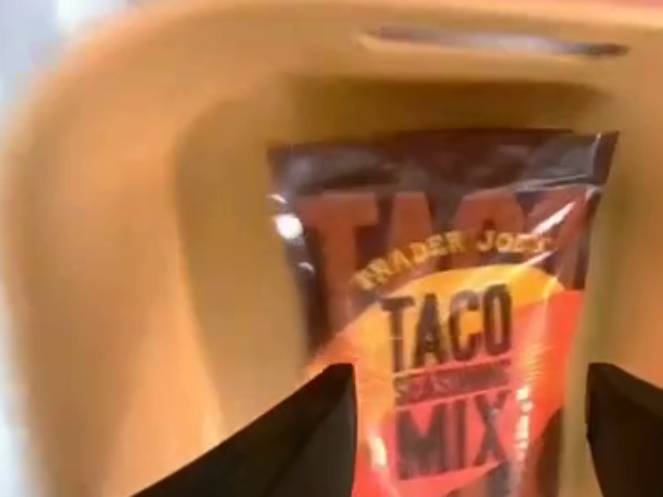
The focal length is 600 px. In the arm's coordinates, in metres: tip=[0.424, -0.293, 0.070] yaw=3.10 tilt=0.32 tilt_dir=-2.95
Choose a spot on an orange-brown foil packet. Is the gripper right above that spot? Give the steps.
Orange-brown foil packet: at (433, 219)
Going straight down, the gripper lands at: (418, 323)
Gap right in the image: about 0.004 m
Gap up in the image: about 0.024 m
Image right, in the arm's axes = (cos(yaw), sin(yaw)) = (cos(3.10), sin(3.10)) = (-0.999, 0.042)
Image up, in the arm's axes = (-sin(yaw), cos(yaw)) = (-0.042, -0.999)
Move = gap right * image right + gap up * image up = 0.004 * (-0.999, 0.042) + 0.024 * (-0.042, -0.999) = (-0.005, -0.024) m
New position = tip + move = (0.424, -0.293) + (-0.005, -0.024) = (0.419, -0.317) m
Distance to move = sqrt((-0.005)^2 + (-0.024)^2) = 0.025 m
Lined up (within 0.02 m)? 0.025 >= 0.02, so no
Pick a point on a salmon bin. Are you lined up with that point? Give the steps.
Salmon bin: at (140, 296)
Going straight down, the gripper lands at: (418, 323)
Gap right in the image: about -0.059 m
Gap up in the image: about 0.011 m
Image right, in the arm's axes = (cos(yaw), sin(yaw)) = (cos(3.10), sin(3.10)) = (-0.999, 0.042)
Image up, in the arm's axes = (-sin(yaw), cos(yaw)) = (-0.042, -0.999)
Move = gap right * image right + gap up * image up = -0.059 * (-0.999, 0.042) + 0.011 * (-0.042, -0.999) = (0.058, -0.013) m
New position = tip + move = (0.424, -0.293) + (0.058, -0.013) = (0.482, -0.306) m
Distance to move = sqrt(0.058^2 + (-0.013)^2) = 0.059 m
Lined up (within 0.02 m)? 0.059 >= 0.02, so no
